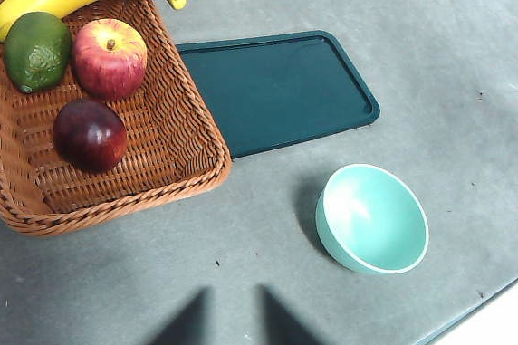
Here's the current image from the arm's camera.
- If I poke the red-and-yellow streaked apple on its left side, will it slide toward the centre of the photo?
[A] no
[B] yes
- B
- If the right half of the photo were blacked out, could you still see the glossy dark maroon plum?
[A] yes
[B] no
- A
- With columns numbered from the right edge, is the column shift that would bring the red-and-yellow streaked apple to the centre positive or negative?
[A] positive
[B] negative
- B
- Reading the photo row by row from the top, which of the red-and-yellow streaked apple or the glossy dark maroon plum would you reach first?
[A] the glossy dark maroon plum
[B] the red-and-yellow streaked apple
- B
